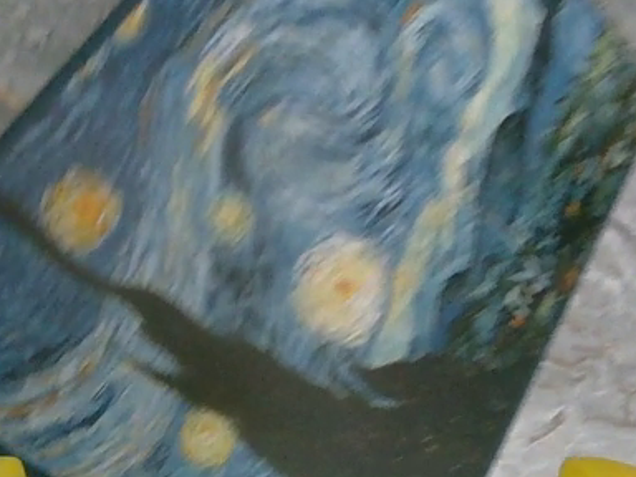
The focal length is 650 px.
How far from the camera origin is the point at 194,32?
0.121m

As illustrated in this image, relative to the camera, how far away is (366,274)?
0.455ft

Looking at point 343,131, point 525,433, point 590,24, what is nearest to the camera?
point 343,131

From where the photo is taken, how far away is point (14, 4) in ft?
0.569

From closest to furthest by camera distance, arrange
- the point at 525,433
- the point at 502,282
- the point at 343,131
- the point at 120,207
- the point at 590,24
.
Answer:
the point at 120,207, the point at 343,131, the point at 502,282, the point at 590,24, the point at 525,433

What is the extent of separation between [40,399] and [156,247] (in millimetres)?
32

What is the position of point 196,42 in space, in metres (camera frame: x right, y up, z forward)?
(-0.023, 0.037, 0.121)

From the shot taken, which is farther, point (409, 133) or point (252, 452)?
point (409, 133)

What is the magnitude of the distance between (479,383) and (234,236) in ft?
0.231

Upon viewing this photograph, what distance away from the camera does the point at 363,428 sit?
0.136 m

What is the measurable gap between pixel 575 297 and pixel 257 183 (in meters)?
0.208

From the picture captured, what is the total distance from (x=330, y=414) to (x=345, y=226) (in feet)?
0.128

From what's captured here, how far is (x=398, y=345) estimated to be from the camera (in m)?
0.142

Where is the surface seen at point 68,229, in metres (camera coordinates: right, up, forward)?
(-0.042, 0.002, 0.106)

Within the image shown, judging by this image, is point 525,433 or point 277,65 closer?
point 277,65

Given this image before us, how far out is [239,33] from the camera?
12.6 centimetres

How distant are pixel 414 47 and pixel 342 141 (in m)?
0.031

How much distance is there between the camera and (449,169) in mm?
152

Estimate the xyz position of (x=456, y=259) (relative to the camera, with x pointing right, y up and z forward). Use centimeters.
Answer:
(3.2, -0.5, 15.2)

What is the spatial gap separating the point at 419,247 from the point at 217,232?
1.91 inches

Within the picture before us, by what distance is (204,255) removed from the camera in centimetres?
12.0

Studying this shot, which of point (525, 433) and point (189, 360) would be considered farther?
point (525, 433)

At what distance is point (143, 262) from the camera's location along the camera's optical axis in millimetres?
113
